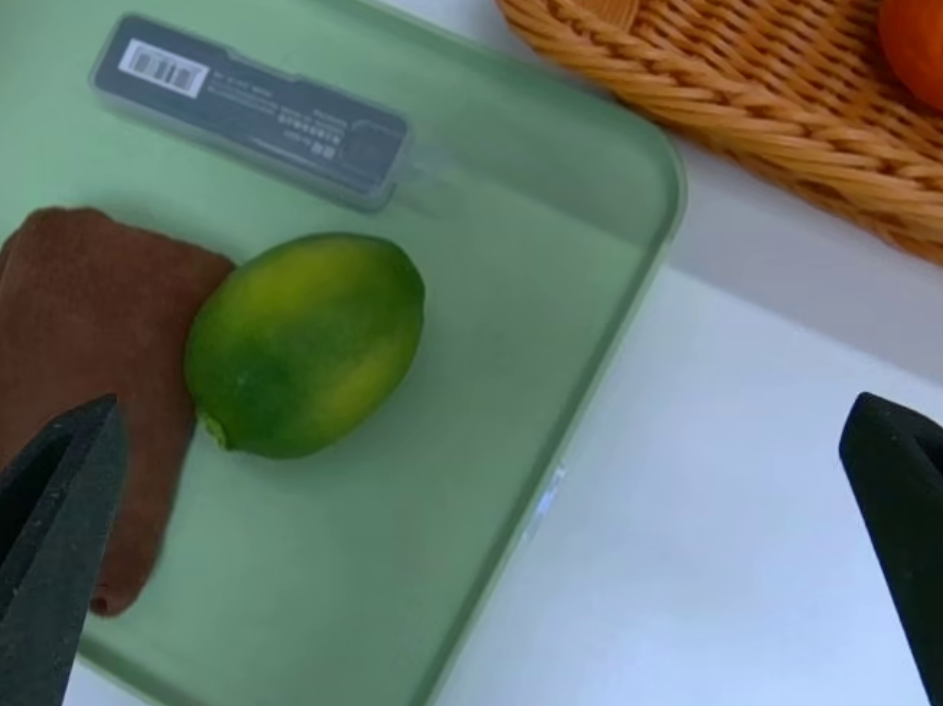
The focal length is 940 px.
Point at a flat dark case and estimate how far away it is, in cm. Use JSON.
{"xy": [257, 108], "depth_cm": 35.2}
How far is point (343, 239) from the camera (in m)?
0.305
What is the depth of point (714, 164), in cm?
35.3
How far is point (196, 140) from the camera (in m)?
0.367
